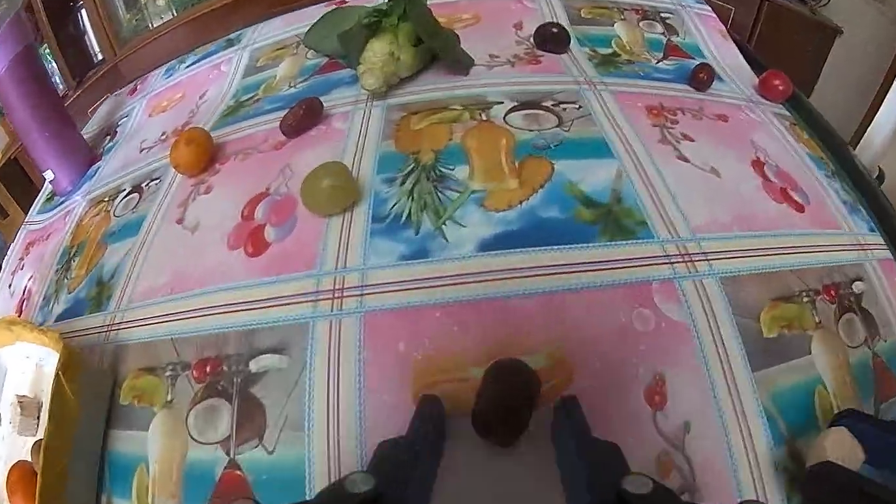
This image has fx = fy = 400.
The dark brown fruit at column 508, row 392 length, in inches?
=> about 1.1 inches
